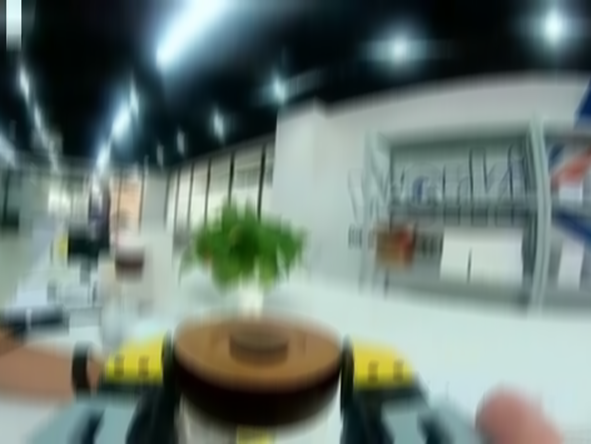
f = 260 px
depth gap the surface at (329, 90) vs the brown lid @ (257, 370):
305 centimetres
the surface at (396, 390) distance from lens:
7 centimetres
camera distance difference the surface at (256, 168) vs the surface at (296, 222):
147 centimetres
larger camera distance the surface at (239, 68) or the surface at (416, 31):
the surface at (239, 68)
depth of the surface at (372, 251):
226 centimetres
